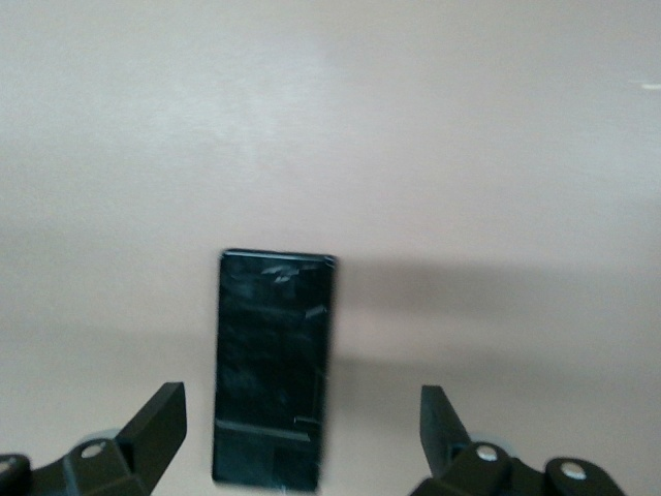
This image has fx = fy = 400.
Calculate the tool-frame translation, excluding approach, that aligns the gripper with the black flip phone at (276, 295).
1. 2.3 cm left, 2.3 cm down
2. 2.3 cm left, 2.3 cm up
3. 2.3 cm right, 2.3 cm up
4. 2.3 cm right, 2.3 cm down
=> 2.
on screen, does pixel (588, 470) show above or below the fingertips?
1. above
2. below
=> 2.
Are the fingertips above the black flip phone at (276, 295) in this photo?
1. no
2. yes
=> 1.
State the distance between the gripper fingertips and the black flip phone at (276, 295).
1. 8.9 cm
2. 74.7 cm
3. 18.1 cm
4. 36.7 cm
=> 1.
